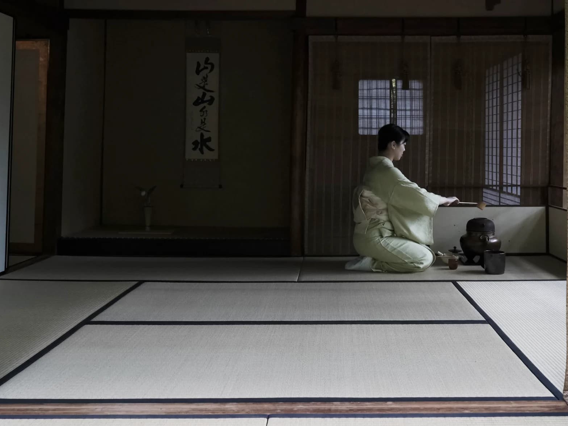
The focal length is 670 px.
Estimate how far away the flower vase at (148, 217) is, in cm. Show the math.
Edges: (148, 206), (148, 231)
Physical size ~ 25.8 cm
Size in the image = 231 - 206 = 25 px
Depth = focal length * physical size / size in the image = 670 * 25.8 / 25 = 691.4 cm
